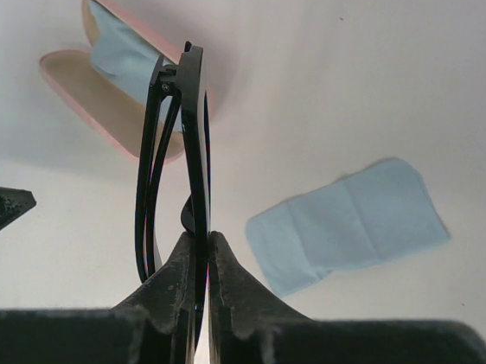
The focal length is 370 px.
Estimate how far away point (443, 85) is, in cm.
27.1
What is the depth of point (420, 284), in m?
0.265
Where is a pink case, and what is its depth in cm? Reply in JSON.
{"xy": [103, 105], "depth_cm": 32.3}
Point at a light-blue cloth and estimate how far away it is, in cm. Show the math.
Position in the image: (350, 226)
Opposite edges: (259, 264), (428, 195)
Apparent size = √((428 - 259)² + (264 - 195)²) = 183 px
Physical size ≈ 13.5 cm
Depth = focal length · physical size / apparent size = 370 · 13.5 / 183 = 27.3 cm
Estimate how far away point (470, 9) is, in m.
0.270
